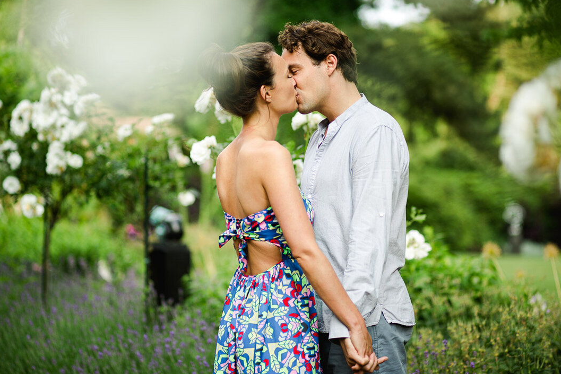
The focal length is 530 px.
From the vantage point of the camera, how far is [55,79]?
4.07 m

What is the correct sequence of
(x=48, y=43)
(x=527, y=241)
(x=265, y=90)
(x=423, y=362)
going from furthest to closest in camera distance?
(x=527, y=241), (x=48, y=43), (x=423, y=362), (x=265, y=90)

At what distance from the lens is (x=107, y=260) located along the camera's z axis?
6.54 metres

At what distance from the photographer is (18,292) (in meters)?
4.72

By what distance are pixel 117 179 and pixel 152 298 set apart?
1.04m

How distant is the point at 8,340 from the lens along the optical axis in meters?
3.50

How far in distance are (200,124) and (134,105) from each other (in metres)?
1.68

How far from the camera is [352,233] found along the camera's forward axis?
5.02 feet

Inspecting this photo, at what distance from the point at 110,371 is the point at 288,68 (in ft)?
6.70

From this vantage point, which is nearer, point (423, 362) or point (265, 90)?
point (265, 90)

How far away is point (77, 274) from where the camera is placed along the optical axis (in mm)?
5784

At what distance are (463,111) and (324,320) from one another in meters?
11.7

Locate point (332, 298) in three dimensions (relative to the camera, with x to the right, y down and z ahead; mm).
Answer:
(144, 309, 1472)

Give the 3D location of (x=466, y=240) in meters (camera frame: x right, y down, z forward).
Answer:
(3.52, 1.00, 10.01)

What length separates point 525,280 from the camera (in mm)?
3784

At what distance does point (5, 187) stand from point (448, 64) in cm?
926

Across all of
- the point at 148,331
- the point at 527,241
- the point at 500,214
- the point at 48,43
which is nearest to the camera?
the point at 148,331

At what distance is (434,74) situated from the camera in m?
11.3

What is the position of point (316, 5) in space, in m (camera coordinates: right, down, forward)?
(0.72, -3.69, 10.69)

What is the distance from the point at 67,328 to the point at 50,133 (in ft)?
5.10

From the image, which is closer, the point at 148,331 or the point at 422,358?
the point at 422,358

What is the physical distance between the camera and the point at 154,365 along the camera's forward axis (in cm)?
287

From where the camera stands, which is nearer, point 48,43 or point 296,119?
point 296,119
